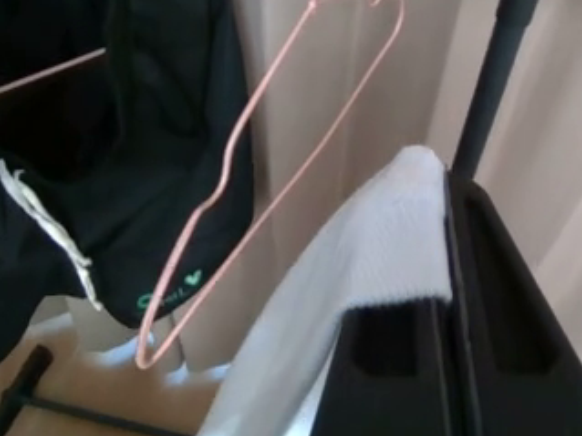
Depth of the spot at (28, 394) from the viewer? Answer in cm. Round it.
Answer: 140
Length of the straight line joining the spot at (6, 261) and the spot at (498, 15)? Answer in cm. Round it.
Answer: 47
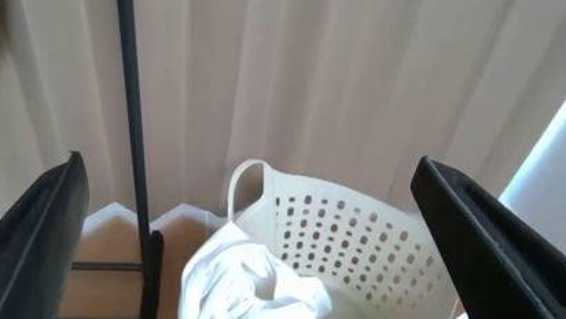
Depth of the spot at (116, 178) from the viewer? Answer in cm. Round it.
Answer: 118
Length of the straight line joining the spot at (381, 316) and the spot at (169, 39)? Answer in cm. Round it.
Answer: 77
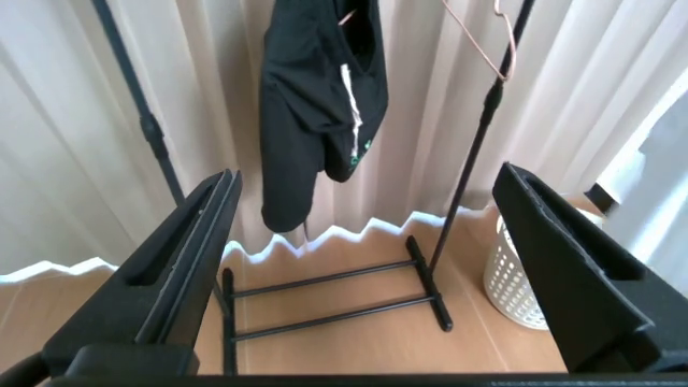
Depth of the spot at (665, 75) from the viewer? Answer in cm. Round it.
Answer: 127
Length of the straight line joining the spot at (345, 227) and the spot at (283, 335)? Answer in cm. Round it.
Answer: 51
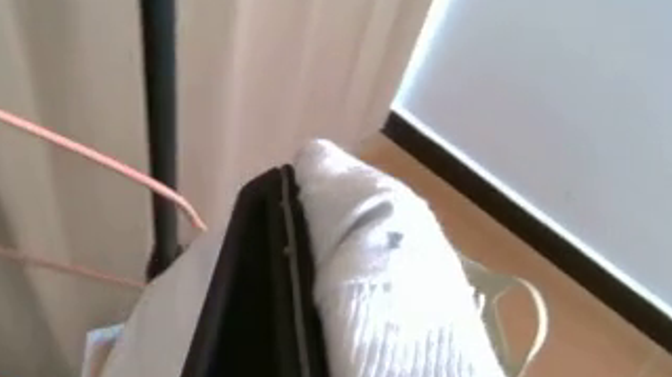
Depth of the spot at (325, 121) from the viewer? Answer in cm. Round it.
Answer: 152
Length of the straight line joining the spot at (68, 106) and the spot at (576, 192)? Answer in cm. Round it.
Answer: 116
